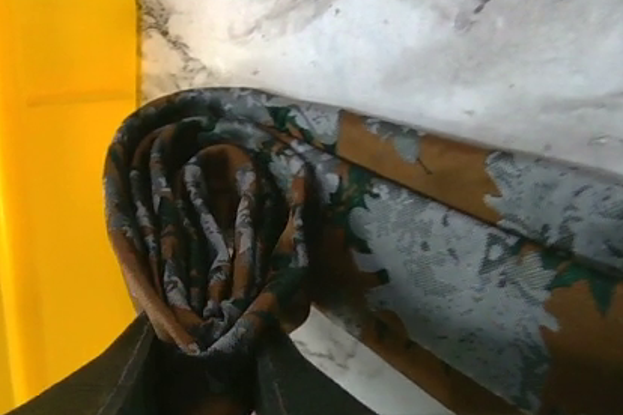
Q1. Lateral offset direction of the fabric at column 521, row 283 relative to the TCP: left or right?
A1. Right

